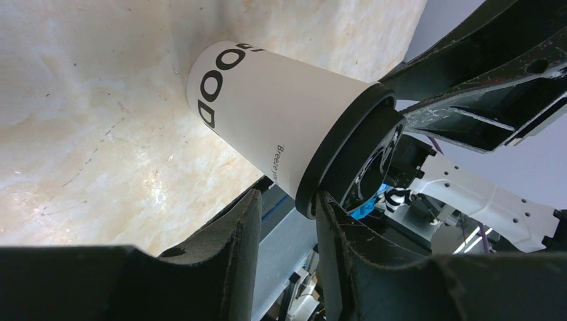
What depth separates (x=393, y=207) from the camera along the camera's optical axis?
1.081 metres

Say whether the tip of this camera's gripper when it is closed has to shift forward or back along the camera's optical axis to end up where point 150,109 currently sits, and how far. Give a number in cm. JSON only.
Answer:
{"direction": "forward", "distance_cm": 3.1}

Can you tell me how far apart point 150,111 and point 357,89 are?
127mm

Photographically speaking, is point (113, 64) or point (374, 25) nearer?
point (113, 64)

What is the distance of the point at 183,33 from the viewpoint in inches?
6.74

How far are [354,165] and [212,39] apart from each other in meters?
0.129

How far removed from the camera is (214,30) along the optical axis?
18.9 cm

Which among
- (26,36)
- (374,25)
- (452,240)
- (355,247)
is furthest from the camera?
(452,240)

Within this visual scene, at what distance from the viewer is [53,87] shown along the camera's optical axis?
0.430ft

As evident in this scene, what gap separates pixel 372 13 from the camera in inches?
15.13

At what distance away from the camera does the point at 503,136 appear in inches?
7.52

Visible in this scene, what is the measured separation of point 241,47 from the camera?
0.611ft

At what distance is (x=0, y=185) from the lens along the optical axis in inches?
5.28

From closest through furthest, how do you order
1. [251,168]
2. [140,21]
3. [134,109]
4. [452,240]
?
[140,21]
[134,109]
[251,168]
[452,240]

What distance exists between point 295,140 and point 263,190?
255 millimetres

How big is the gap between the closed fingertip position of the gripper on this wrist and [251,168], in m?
0.186

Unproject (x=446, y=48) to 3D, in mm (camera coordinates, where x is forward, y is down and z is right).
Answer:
(191, -75, 105)

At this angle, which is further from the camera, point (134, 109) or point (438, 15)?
point (438, 15)

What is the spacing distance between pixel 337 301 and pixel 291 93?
104 millimetres

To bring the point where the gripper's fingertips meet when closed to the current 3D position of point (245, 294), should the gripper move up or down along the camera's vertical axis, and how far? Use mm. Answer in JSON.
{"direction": "down", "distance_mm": 24}

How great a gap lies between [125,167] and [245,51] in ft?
0.355

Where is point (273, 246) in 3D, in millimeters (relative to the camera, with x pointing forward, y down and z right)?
(543, 161, -27)

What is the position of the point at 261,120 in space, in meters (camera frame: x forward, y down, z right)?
(0.156, -0.021, -0.015)

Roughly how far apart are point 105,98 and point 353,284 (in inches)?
6.14

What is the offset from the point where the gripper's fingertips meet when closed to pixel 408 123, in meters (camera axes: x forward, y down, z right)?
(0.036, -0.043, 0.077)

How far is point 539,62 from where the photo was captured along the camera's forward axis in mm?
155

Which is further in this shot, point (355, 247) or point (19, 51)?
point (19, 51)
